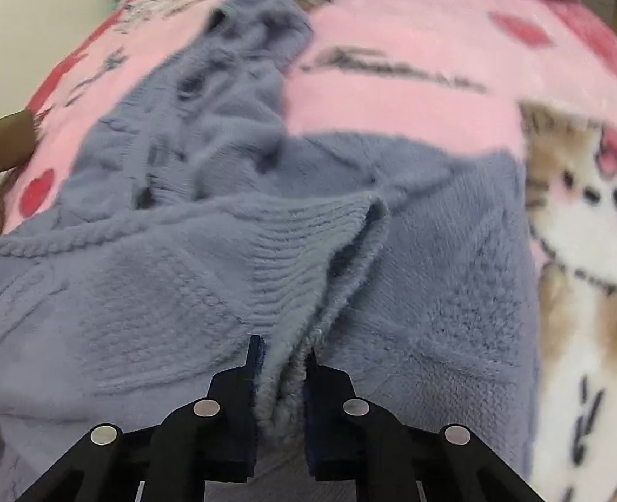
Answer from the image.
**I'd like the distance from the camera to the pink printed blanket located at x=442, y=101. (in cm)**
21.8

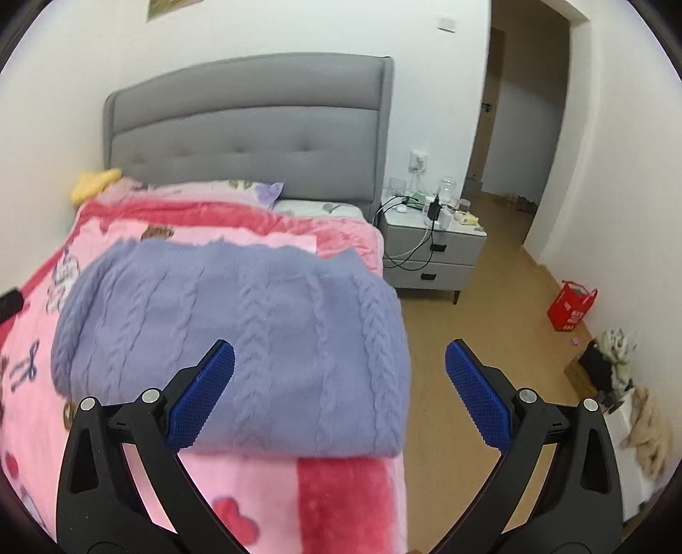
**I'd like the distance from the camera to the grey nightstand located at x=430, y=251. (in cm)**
109.9

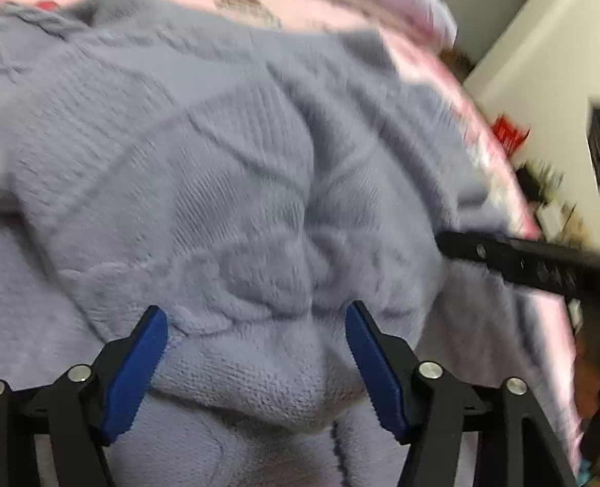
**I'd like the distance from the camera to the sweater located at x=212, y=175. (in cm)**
13.1

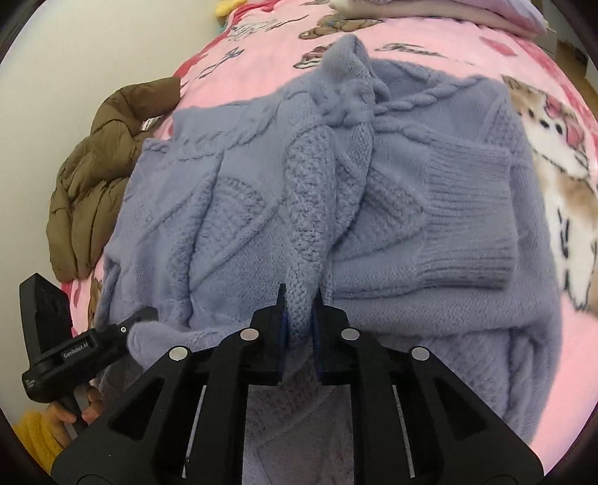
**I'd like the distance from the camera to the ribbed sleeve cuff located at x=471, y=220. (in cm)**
10.5

